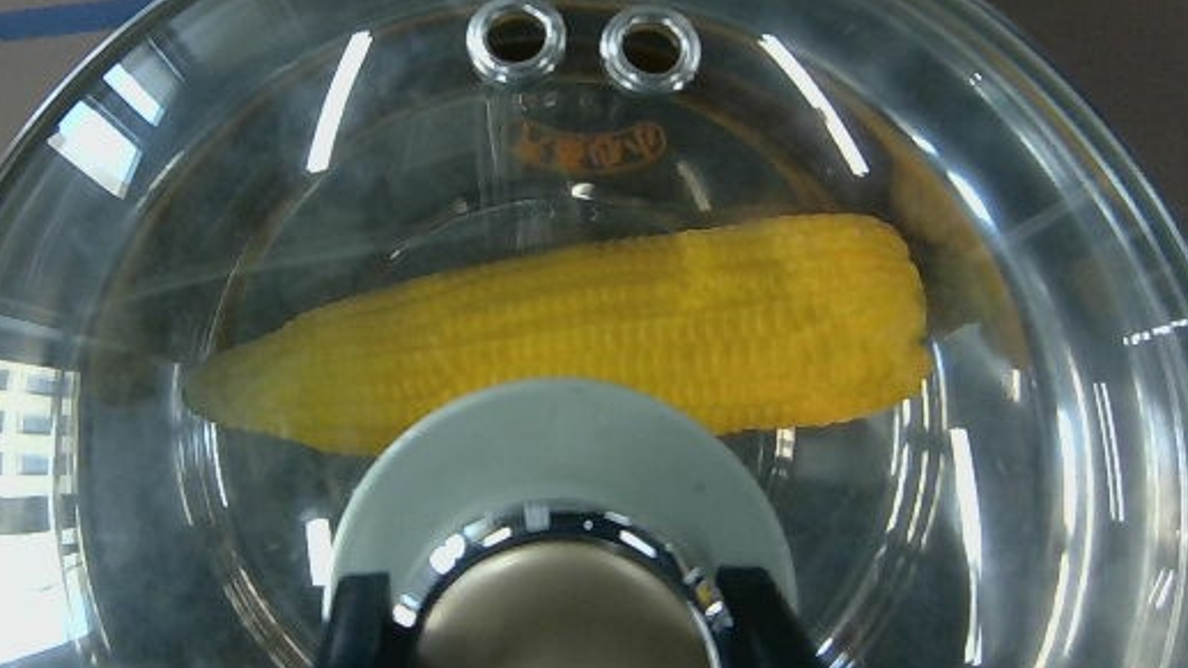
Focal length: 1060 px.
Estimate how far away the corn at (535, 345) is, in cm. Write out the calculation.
Physical span: about 16.9 cm
Opposite edges: (190, 378), (922, 309)
Span in pixels = sqrt((922 - 190)^2 + (378 - 309)^2) = 735 px
Distance = focal length * physical span / span in pixels = 1060 * 16.9 / 735 = 24.4 cm
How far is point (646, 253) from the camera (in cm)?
25.2
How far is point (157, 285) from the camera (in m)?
0.233
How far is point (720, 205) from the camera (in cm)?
26.3
